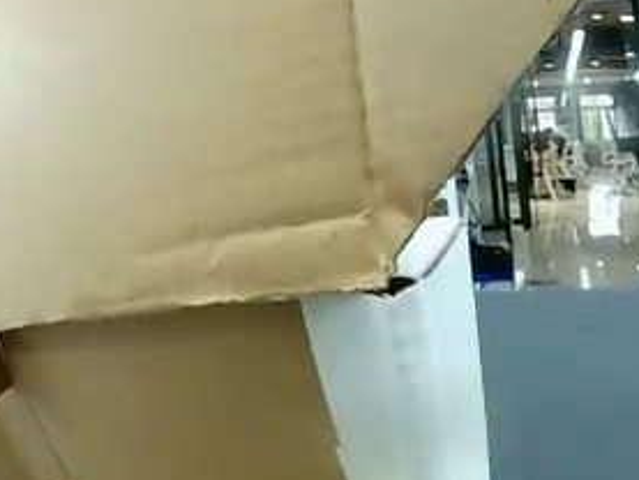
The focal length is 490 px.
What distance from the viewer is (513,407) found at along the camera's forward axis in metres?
0.26

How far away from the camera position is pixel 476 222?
2.59 meters

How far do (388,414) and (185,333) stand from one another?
0.07m

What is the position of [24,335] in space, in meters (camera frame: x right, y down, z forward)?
(-0.121, 0.029, 0.167)

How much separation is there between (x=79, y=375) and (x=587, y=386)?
0.903ft

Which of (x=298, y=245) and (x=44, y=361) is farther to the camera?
(x=44, y=361)

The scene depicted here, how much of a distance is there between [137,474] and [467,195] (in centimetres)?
258.5

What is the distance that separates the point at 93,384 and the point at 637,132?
155.5 cm

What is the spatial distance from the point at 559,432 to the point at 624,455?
1.60 inches

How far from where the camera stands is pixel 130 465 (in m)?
0.15

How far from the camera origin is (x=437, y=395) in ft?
0.24

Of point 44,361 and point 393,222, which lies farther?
point 44,361

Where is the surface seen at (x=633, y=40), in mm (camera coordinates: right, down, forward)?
(1901, -1445, 2525)

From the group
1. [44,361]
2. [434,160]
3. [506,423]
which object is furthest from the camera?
[506,423]

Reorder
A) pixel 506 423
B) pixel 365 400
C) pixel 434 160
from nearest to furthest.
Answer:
pixel 434 160, pixel 365 400, pixel 506 423

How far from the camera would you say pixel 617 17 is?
2610 mm

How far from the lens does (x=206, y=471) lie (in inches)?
5.33

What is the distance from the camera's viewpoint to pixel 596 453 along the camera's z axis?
191 mm

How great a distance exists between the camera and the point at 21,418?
16.7 cm

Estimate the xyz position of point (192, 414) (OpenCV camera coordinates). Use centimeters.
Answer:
(-3.8, 4.7, 13.0)

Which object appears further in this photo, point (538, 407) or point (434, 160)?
point (538, 407)

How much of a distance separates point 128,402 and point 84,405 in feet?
0.09

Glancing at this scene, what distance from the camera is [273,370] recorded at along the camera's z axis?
11.7 centimetres
